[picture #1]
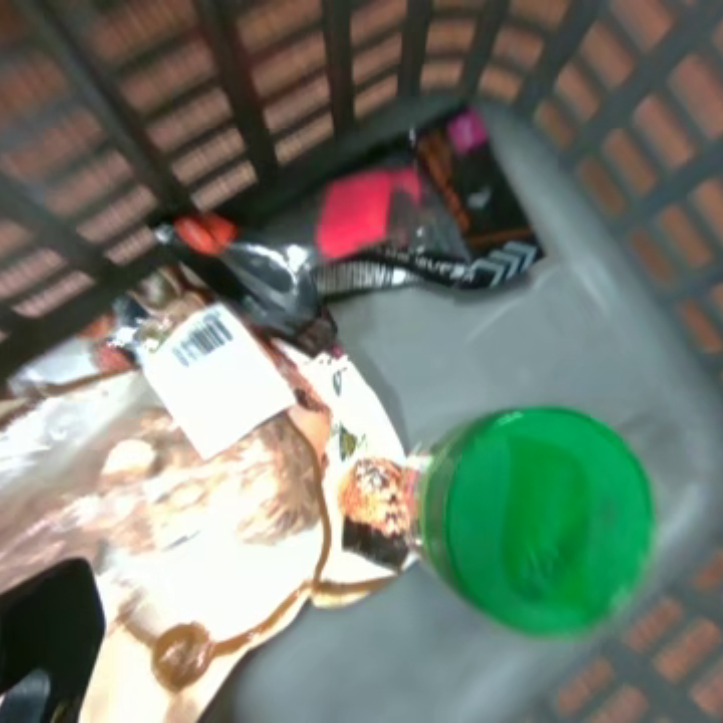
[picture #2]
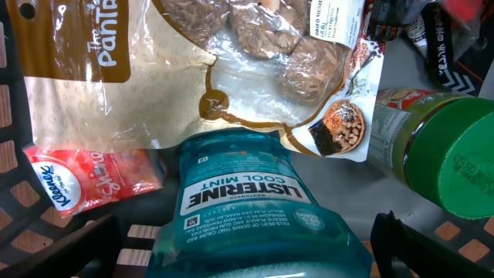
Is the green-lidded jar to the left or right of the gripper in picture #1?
Right.
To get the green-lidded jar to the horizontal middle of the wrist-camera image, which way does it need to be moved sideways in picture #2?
Left.
